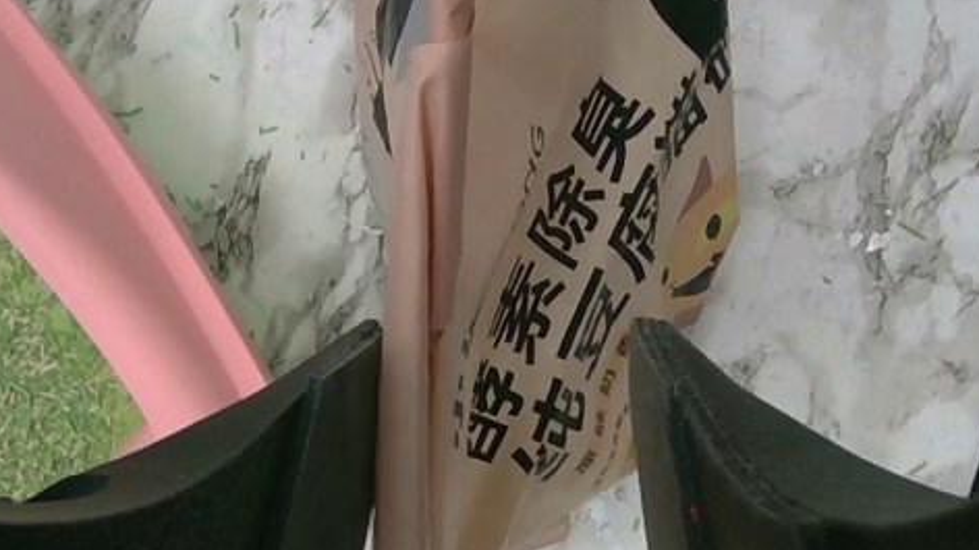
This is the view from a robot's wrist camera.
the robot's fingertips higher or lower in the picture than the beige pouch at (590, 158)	Lower.
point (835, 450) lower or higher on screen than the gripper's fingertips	Lower.
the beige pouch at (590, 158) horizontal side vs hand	Right.
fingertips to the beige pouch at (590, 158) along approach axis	7 cm.
